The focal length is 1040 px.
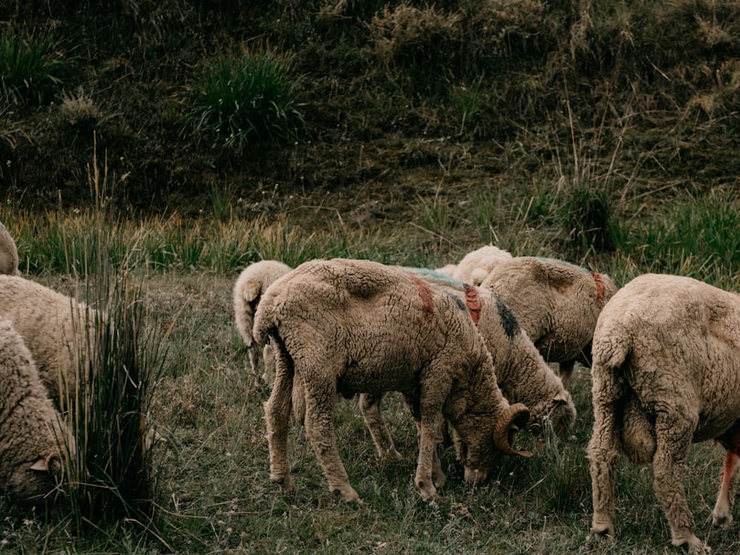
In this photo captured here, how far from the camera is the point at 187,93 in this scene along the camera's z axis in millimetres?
15288

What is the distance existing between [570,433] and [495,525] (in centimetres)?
178

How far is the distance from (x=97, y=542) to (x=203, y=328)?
4.26 meters

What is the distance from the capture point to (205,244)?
12091 mm

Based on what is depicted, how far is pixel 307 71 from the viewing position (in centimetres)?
1606

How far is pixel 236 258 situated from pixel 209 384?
3700mm

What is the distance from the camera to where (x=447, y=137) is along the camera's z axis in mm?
15330

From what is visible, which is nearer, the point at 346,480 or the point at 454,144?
the point at 346,480

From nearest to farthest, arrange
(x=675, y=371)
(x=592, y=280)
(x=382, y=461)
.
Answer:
(x=675, y=371) < (x=382, y=461) < (x=592, y=280)

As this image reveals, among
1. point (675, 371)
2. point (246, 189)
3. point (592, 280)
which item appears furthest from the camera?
point (246, 189)

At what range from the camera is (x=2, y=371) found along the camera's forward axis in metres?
5.72

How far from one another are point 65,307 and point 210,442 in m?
1.36

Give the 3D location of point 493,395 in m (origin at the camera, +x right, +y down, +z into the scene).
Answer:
(0.83, 0.80, 6.99)

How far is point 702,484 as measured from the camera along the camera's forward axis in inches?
280

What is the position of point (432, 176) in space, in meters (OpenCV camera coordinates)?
(0.89, -1.45, 14.86)

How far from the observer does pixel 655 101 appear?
15.4m

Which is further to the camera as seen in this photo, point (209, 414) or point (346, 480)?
point (209, 414)

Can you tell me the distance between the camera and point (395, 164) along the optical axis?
15.1m

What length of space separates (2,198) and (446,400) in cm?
924

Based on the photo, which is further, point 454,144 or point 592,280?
point 454,144

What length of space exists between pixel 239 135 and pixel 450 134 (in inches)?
123

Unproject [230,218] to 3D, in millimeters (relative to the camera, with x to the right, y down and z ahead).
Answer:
(-1800, -758, 13511)

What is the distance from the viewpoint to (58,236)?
37.3 ft
